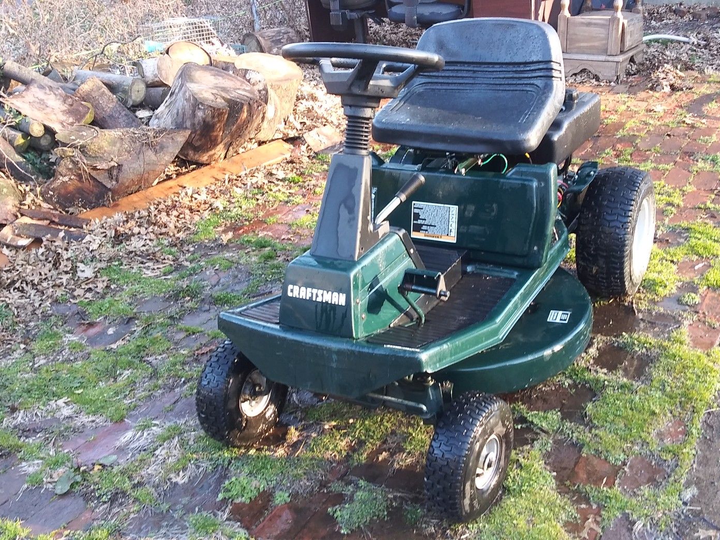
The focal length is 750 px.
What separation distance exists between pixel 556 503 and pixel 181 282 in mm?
2605

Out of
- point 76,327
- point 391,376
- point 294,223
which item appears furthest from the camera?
point 294,223

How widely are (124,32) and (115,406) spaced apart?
6647 millimetres

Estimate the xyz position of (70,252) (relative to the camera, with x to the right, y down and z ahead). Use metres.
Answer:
(-1.76, -0.11, 4.69)

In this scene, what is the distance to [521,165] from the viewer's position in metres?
2.88

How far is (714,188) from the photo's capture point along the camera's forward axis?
15.6 ft

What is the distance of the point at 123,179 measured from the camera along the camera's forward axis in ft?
17.5

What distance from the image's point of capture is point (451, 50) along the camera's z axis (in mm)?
3264

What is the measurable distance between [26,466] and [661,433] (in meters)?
2.37

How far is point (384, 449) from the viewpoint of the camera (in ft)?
9.06

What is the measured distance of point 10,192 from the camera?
5.08 m

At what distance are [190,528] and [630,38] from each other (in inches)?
268

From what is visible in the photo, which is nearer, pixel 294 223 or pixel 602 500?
pixel 602 500

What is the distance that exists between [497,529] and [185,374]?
64.9 inches

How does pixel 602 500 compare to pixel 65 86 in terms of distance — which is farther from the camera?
pixel 65 86

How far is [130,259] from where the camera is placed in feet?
15.3

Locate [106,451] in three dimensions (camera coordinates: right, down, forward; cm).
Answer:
(-97, 69, 293)

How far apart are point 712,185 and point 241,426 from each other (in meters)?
3.65

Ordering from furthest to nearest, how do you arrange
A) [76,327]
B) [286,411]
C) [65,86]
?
[65,86] → [76,327] → [286,411]

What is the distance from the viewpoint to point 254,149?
20.8ft

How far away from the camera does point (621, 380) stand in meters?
2.99

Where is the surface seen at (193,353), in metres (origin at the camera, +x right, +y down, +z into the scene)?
(-0.77, 0.39, 3.55)

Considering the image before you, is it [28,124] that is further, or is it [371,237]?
[28,124]
